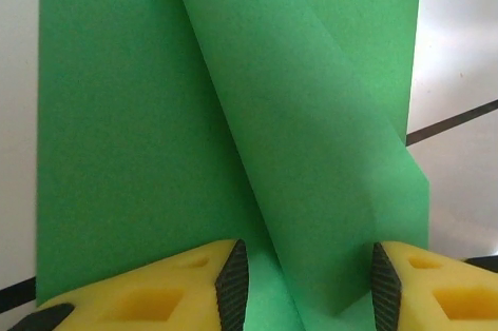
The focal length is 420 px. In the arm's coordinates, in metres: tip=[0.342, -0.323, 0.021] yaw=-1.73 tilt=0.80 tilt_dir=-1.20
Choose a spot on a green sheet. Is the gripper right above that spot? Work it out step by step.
Green sheet: at (224, 95)
Going straight down, the gripper lands at: (309, 259)
Gap right in the image ≈ -0.019 m
Gap up in the image ≈ 0.037 m
Image right, in the arm's axes = (cos(yaw), sin(yaw)) = (cos(-1.73), sin(-1.73)) = (-0.159, -0.987)
Image up, in the arm's axes = (-sin(yaw), cos(yaw)) = (0.987, -0.159)
Move = gap right · image right + gap up · image up = -0.019 · (-0.159, -0.987) + 0.037 · (0.987, -0.159) = (0.040, 0.013) m
Goal = tip + move = (0.342, -0.323) + (0.040, 0.013) = (0.382, -0.310) m
Length of the move = √(0.040² + 0.013²) = 0.042 m
Lined up (within 0.02 m)? 0.042 ≥ 0.02, so no
